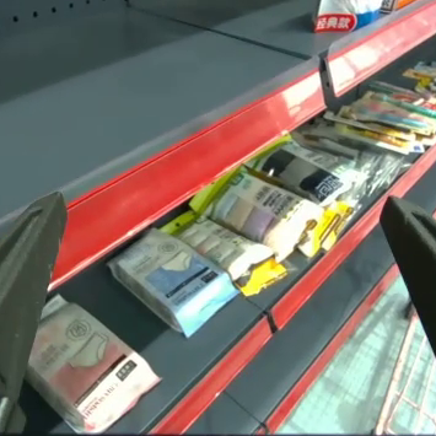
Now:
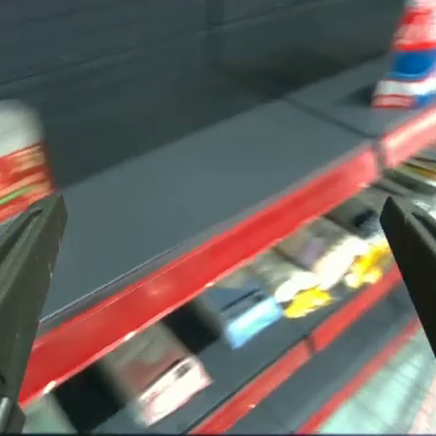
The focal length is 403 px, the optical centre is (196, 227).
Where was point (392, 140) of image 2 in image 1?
[338, 61]
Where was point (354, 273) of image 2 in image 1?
[310, 241]
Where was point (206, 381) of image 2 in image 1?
[156, 378]
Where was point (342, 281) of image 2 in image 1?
[296, 251]
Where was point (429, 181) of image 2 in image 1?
[374, 141]
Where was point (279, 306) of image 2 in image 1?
[233, 283]
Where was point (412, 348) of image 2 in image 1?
[374, 317]
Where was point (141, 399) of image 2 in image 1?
[80, 410]
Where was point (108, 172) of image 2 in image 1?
out of view
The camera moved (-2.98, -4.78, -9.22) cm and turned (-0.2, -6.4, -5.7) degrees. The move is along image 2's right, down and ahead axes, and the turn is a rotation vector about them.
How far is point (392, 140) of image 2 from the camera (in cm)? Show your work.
Same point in image 1: (338, 61)
Lens distortion: small
Without the rotation = (338, 61) rotated by (0.2, 6.4, 5.7) degrees = (408, 69)
Disparity in y = 69 - 140 = -71 px
Pixels from centre = 69 - 227 = -158 px
Depth = (focal length · move down - pixels from centre · move ahead) / disparity = (403 · (-4.78) - (-158) · (-9.22)) / (-71) = (-1926.34 - 1456.76) / (-71) = -3383.1 / (-71) = 47.6 cm
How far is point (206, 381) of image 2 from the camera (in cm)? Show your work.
Same point in image 1: (156, 378)
Lens distortion: small
Without the rotation = (156, 378) rotated by (0.2, 6.4, 5.7) degrees = (187, 373)
Disparity in x = 187 - 206 = -19 px
Pixels from centre = 187 - 196 = -9 px
Depth = (focal length · move right - pixels from centre · move ahead) / disparity = (403 · (-2.98) - (-9) · (-9.22)) / (-19) = (-1200.94 - 82.98) / (-19) = -1283.92 / (-19) = 67.6 cm
